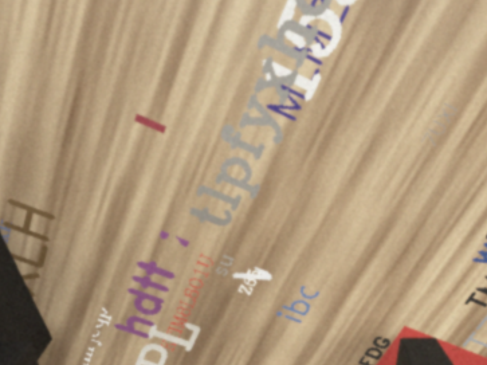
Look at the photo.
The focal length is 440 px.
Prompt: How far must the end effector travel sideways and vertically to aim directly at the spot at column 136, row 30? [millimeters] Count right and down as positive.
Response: [-15, -68]

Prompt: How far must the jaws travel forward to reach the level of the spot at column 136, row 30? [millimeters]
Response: 21

